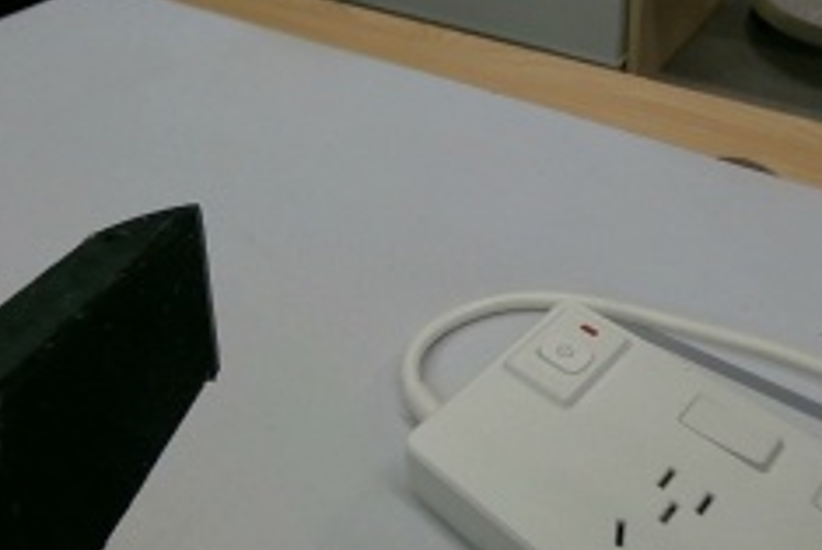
### Which of the square power button near column 571, row 348 or the power strip is the shorter distance from the camera?
It's the power strip.

### gripper aperture needed for the square power button near column 571, row 348?
The square power button near column 571, row 348: about 26 mm.

### Kindly provide the distance between the power strip near column 624, row 481 and the square power button near column 571, row 348.
Straight line: 52 mm.

